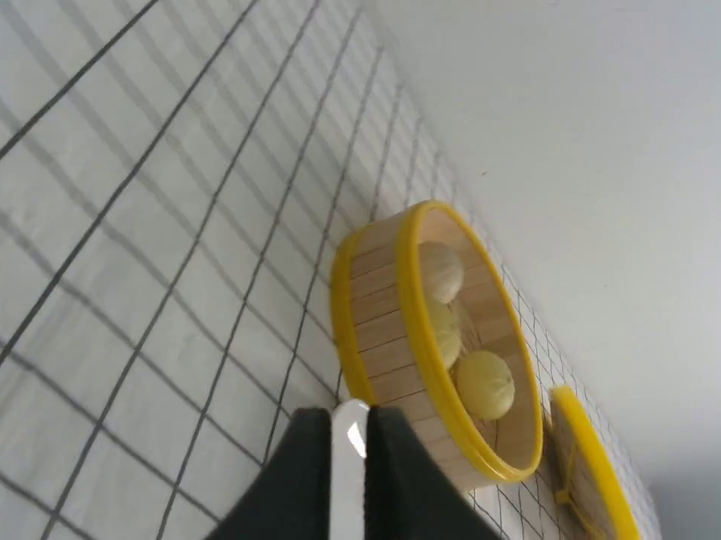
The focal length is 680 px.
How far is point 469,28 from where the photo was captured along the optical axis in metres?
0.764

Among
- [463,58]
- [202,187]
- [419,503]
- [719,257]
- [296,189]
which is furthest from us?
[719,257]

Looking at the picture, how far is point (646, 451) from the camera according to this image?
117.6 cm

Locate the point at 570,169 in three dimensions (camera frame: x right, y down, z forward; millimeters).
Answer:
(260, -124, 862)

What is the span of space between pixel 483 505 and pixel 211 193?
376mm

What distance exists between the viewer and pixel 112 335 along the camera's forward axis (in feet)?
1.005

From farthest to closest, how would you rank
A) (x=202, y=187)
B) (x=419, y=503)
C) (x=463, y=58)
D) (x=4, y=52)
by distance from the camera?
(x=463, y=58), (x=202, y=187), (x=4, y=52), (x=419, y=503)

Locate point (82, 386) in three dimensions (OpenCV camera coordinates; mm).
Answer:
(-118, 50, 283)

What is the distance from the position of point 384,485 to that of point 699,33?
79.0 centimetres

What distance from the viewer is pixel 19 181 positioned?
29.0cm

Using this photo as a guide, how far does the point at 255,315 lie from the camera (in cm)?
41.5

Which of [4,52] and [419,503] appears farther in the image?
[4,52]

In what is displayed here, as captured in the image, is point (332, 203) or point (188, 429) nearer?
point (188, 429)

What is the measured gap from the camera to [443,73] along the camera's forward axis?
2.633 ft

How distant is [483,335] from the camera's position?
618 mm

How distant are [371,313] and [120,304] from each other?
18.8cm

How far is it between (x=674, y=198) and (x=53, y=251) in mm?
779

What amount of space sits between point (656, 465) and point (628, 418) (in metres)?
0.136

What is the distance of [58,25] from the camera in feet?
1.132

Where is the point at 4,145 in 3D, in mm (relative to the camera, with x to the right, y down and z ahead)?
(-155, -54, 289)

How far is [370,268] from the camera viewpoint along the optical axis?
488 mm

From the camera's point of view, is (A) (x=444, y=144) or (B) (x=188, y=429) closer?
(B) (x=188, y=429)

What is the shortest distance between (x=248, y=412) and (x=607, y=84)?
1.994 ft
